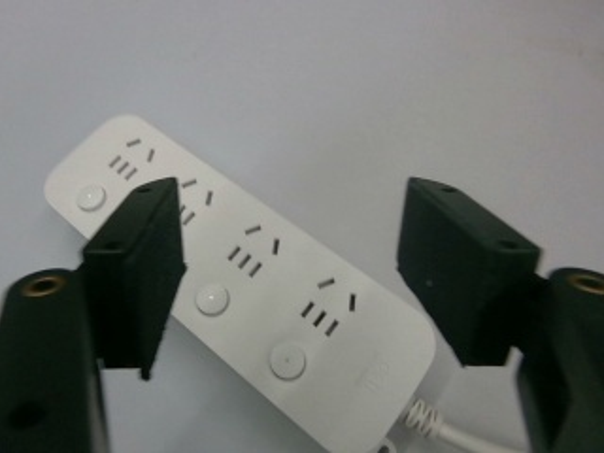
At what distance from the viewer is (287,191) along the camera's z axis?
0.772 feet

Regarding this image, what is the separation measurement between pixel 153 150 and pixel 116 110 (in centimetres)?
7.7

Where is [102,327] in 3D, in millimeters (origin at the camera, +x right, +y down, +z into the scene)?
(-38, 19, 75)

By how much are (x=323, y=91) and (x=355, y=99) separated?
0.070ft

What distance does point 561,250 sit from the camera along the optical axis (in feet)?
0.72

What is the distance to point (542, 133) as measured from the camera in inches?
9.92

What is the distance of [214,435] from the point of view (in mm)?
182

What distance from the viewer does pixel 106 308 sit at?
0.241ft

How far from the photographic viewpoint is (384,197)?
0.23 metres

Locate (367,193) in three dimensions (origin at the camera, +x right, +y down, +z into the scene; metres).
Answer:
(0.036, -0.019, 0.235)

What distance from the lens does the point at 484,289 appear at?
0.266 feet

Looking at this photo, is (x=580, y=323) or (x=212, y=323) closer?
(x=580, y=323)

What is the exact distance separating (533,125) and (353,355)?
7.19 inches

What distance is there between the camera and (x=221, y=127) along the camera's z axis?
25.5cm

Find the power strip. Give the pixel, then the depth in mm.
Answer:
(242, 274), 182 mm

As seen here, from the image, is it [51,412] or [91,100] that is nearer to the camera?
[51,412]

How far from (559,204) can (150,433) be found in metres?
0.24
